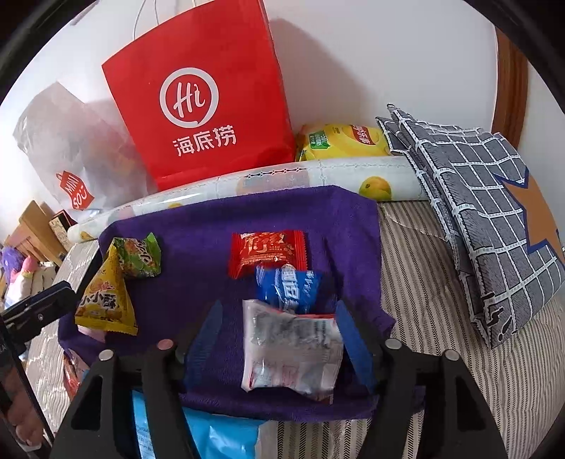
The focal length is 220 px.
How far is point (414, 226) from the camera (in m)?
0.213
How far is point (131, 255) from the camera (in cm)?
20.6
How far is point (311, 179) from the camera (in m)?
0.227
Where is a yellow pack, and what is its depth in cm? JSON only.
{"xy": [106, 300], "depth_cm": 14.9}
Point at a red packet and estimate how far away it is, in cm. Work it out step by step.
Location: (265, 251)
Endpoints: (230, 256), (306, 251)
Size in pixels = sqrt((306 - 230)^2 + (256 - 251)^2) = 76 px
True size ≈ 7.0 cm
Depth = focal length * true size / size in pixels = 220 * 7.0 / 76 = 20.3 cm
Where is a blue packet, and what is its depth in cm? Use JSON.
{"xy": [286, 286], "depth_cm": 16.4}
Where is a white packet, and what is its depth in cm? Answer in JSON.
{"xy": [293, 353], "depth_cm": 12.6}
